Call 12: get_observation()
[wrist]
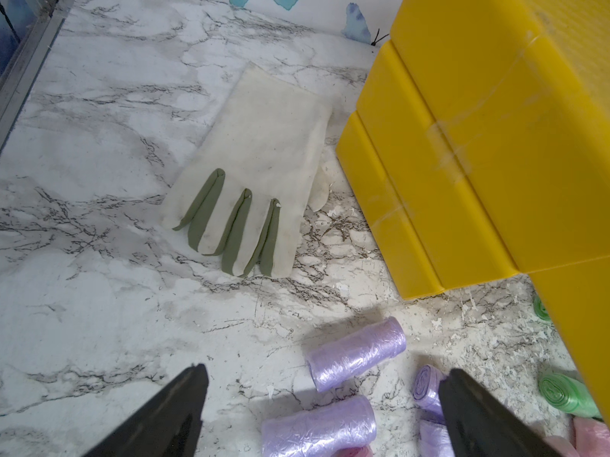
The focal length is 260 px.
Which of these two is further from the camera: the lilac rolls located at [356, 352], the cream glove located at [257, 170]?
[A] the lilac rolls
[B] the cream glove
B

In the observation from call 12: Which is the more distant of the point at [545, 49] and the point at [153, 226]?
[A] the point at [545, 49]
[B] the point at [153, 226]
B

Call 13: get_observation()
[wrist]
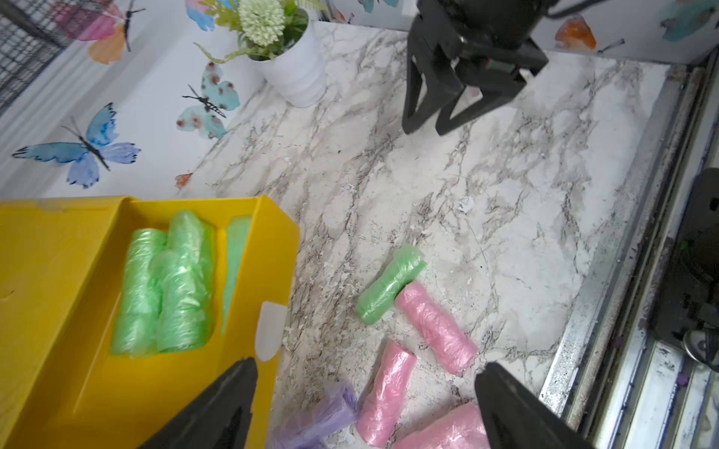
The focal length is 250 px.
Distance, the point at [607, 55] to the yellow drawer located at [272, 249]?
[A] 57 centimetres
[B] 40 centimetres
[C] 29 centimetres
A

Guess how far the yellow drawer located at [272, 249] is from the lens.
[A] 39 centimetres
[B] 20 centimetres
B

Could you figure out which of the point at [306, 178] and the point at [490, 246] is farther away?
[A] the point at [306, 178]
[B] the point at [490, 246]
A

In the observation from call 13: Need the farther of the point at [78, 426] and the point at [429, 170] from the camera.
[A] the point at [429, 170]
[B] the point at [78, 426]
A

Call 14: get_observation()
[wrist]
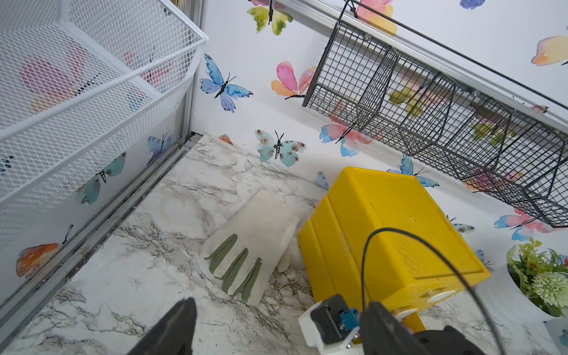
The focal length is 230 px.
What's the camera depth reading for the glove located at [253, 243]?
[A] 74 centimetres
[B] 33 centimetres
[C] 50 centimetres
C

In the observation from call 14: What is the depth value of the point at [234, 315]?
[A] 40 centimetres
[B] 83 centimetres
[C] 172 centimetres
A

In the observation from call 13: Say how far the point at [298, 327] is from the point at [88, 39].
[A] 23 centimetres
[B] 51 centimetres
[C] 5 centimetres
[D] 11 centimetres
B

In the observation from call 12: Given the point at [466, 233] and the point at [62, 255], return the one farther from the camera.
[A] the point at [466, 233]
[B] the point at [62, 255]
B

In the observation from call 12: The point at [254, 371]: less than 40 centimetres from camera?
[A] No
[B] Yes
B

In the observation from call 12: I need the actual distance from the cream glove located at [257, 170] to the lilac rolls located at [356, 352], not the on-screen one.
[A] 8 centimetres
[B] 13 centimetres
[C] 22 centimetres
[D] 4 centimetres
C

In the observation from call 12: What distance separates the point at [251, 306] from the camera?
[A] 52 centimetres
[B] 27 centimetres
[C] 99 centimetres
B

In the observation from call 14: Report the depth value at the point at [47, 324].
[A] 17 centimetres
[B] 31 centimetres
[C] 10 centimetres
B

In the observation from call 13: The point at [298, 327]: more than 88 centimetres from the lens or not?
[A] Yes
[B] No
B

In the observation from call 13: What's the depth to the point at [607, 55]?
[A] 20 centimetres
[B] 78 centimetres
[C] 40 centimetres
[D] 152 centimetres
C

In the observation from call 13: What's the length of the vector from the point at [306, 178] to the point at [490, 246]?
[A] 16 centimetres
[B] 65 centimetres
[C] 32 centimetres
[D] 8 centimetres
C

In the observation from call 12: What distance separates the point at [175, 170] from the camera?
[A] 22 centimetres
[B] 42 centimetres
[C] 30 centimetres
C

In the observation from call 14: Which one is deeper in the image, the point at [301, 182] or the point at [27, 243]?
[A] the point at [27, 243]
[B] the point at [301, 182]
B

